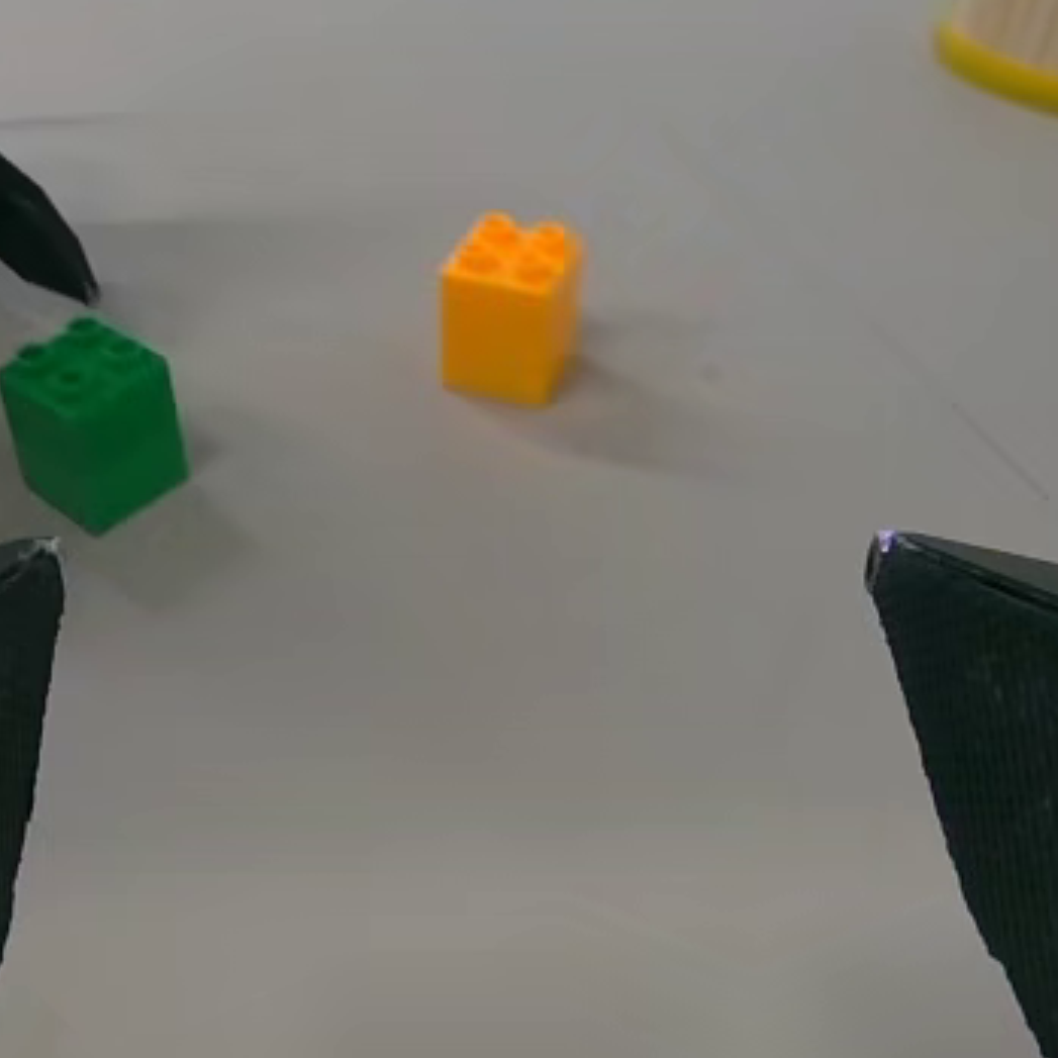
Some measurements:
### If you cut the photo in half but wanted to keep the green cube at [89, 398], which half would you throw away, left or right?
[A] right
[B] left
[A]

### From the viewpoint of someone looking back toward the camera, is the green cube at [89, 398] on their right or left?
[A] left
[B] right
[B]

